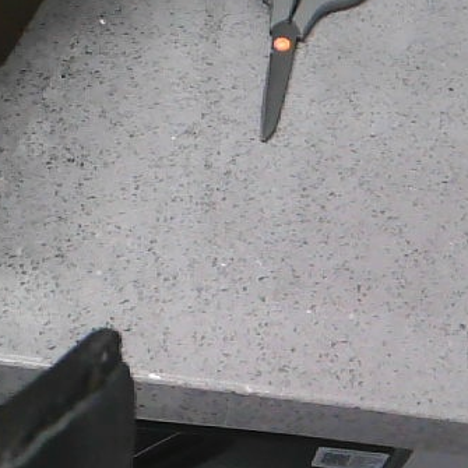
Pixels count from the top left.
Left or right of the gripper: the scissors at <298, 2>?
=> Left
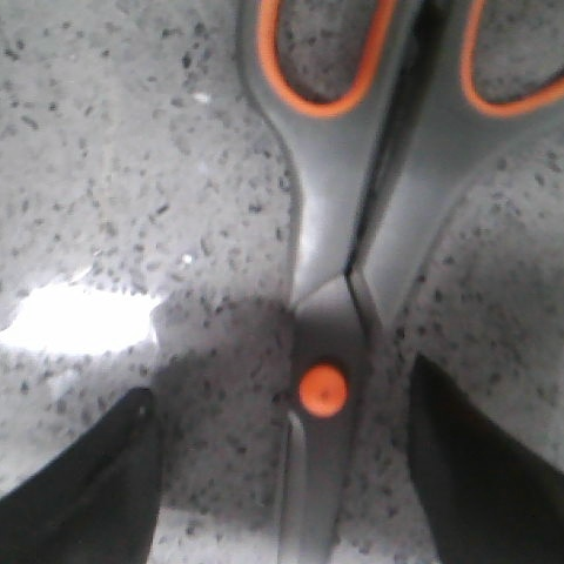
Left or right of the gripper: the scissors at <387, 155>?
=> Right
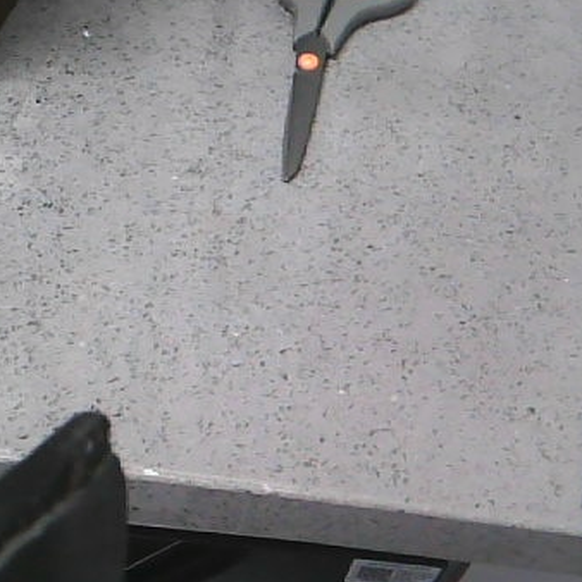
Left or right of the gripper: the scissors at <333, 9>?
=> Left
